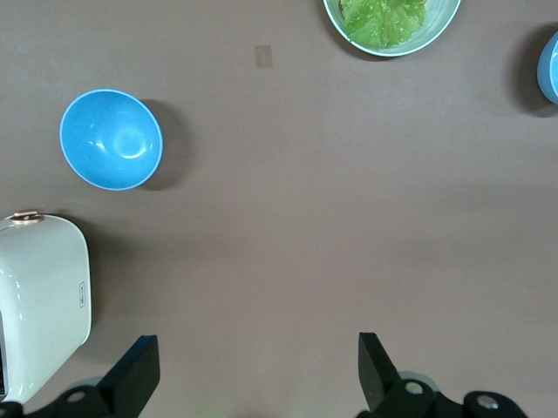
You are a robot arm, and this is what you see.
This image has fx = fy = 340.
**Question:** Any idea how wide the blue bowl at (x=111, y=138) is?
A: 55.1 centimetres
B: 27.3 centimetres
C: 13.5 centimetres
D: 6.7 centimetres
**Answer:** C: 13.5 centimetres

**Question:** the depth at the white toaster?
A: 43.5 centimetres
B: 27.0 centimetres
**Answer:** A: 43.5 centimetres

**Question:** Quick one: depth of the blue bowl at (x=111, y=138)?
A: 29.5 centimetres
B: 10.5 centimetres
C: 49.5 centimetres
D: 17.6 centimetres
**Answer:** C: 49.5 centimetres

